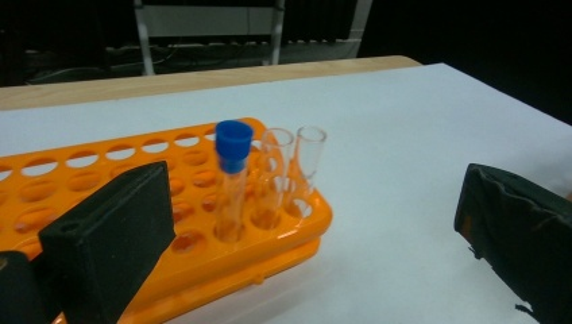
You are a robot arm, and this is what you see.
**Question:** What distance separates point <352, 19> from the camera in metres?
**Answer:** Around 2.505 metres

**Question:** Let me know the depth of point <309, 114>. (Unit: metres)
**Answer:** Around 0.369 metres

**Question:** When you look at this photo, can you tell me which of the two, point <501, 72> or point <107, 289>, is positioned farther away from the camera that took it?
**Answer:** Point <501, 72>

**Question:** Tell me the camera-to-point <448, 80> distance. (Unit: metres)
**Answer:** Around 0.535 metres

